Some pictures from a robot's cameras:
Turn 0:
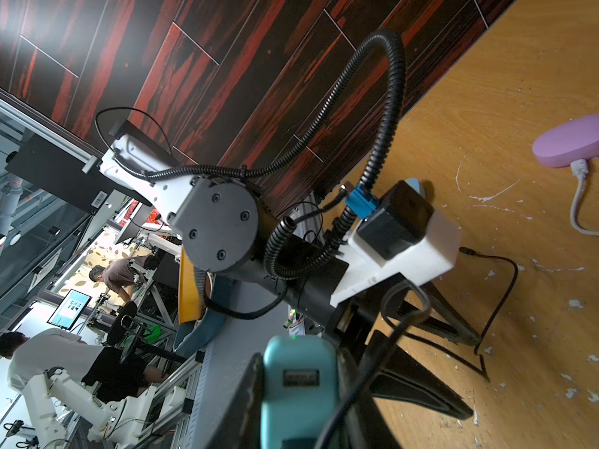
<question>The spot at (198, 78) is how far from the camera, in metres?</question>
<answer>Roughly 0.569 metres.</answer>
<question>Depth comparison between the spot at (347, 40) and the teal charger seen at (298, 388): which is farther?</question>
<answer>My answer is the spot at (347, 40).</answer>
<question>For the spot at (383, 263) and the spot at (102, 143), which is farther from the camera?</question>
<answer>The spot at (102, 143) is further.</answer>
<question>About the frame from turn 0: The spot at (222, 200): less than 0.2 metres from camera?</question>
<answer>Yep</answer>
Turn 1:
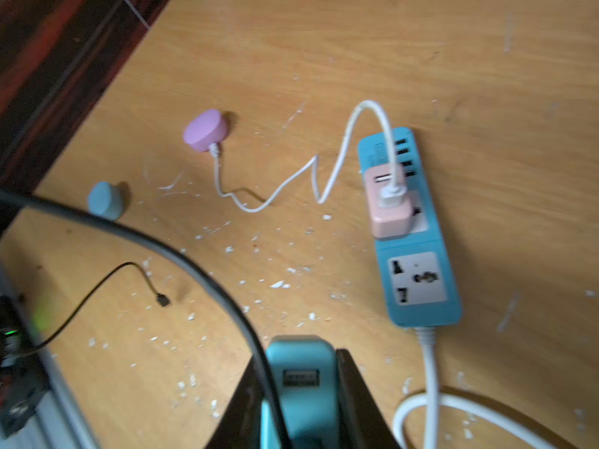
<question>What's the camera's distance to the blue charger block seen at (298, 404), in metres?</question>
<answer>0.074 metres, roughly.</answer>
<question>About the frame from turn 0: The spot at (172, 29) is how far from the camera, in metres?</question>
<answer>I'd estimate 0.515 metres.</answer>
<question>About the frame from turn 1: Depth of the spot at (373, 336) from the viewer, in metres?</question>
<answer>0.214 metres.</answer>
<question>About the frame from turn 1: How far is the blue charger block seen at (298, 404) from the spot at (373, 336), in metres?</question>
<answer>roughly 0.157 metres</answer>
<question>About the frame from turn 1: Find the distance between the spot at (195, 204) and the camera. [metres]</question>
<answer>Depth: 0.325 metres.</answer>
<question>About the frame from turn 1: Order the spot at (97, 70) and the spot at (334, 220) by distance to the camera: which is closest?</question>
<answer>The spot at (334, 220) is the nearer one.</answer>
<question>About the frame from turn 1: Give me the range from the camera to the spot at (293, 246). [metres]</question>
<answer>Around 0.262 metres.</answer>
